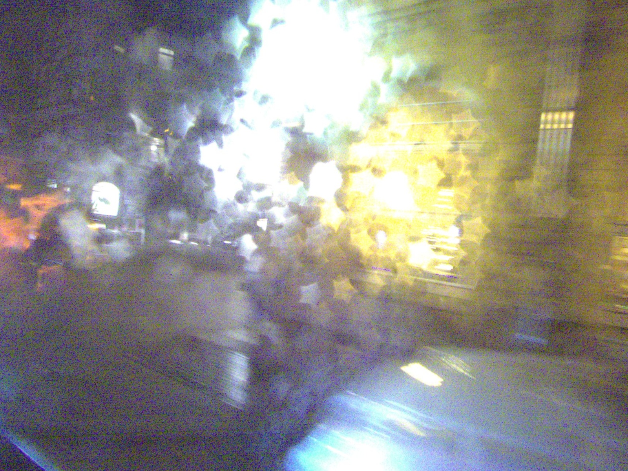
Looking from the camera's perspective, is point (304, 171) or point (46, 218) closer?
point (304, 171)

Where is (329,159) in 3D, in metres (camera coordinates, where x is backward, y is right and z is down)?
(-6.02, 0.24, -1.13)

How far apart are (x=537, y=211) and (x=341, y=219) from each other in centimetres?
257

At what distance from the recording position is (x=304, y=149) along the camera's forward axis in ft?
20.8

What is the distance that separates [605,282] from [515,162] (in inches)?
62.7

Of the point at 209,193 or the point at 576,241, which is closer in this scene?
the point at 576,241

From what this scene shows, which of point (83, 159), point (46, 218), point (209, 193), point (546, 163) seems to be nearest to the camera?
point (546, 163)

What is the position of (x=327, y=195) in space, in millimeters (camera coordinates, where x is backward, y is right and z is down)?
(-5961, 206, -590)

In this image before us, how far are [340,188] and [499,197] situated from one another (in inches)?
86.4

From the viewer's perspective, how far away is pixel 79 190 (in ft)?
93.7

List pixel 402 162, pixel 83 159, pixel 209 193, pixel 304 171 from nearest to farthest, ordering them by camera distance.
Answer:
pixel 402 162 < pixel 304 171 < pixel 83 159 < pixel 209 193

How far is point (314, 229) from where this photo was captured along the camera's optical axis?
6045mm

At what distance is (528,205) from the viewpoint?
4.56m

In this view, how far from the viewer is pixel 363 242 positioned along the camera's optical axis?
624cm

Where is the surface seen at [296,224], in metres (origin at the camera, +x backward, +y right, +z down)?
(-5.32, -0.25, -0.15)

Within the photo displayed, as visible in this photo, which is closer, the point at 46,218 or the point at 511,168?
the point at 511,168

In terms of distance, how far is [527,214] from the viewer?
458 centimetres

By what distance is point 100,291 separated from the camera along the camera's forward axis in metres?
6.70

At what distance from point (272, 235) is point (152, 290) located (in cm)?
342

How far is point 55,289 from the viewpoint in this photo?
6549mm

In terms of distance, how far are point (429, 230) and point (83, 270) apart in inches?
304

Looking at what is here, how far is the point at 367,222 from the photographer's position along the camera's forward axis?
6.17 meters

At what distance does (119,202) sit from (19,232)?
896 inches
